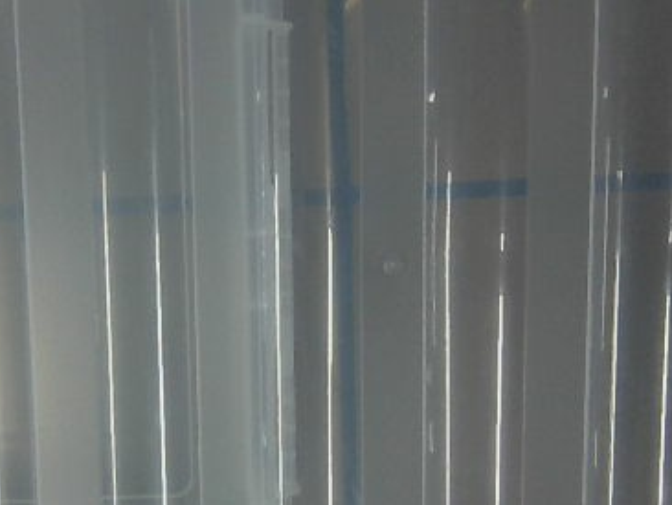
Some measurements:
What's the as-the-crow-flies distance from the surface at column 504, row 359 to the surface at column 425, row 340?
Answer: Approx. 0.032 m.
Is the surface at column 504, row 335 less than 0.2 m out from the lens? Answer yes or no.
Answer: No.
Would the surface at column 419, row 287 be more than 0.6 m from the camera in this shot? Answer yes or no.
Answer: No.
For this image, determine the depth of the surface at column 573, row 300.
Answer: Approx. 0.336 m.
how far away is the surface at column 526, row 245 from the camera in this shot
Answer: Approx. 0.332 m.
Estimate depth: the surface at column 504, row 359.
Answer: Approx. 0.336 m.
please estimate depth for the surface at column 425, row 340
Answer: Approx. 0.332 m.
